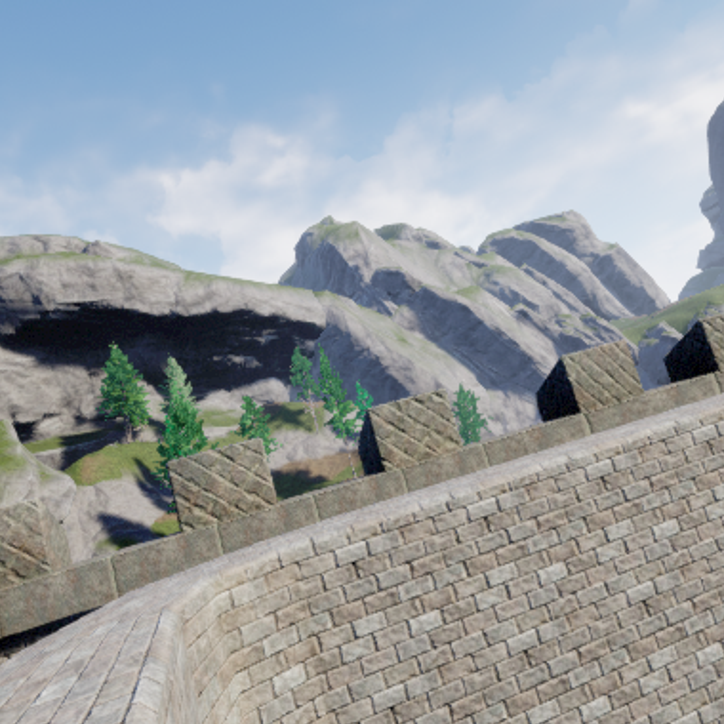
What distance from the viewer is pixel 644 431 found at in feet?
18.0

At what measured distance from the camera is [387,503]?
5400mm

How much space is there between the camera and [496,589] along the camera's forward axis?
4852 mm

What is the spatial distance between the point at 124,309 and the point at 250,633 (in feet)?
263

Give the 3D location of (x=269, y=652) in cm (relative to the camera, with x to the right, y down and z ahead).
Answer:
(-63, 198, 428)

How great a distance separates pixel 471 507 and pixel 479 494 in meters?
0.12

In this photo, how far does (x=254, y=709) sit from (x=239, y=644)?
0.41 meters

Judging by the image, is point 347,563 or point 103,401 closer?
point 347,563

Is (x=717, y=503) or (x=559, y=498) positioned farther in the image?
(x=717, y=503)

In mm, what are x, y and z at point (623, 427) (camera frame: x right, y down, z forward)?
(2630, 653, 6191)

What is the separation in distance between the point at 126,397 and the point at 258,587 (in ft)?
246

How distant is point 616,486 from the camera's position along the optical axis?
208 inches

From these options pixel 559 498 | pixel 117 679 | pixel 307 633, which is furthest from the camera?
pixel 559 498

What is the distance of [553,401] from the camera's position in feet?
35.4

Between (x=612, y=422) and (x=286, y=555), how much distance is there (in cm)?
713

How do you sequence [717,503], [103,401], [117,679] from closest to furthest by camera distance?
[117,679] < [717,503] < [103,401]

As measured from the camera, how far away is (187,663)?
10.9 feet

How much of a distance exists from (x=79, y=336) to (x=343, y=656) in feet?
268

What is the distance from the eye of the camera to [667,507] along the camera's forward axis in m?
5.35

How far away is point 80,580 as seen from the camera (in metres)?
7.74

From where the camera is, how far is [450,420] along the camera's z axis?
31.8ft

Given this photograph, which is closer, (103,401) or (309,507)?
(309,507)

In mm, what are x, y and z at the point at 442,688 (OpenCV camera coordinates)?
(592, 2391, 4617)
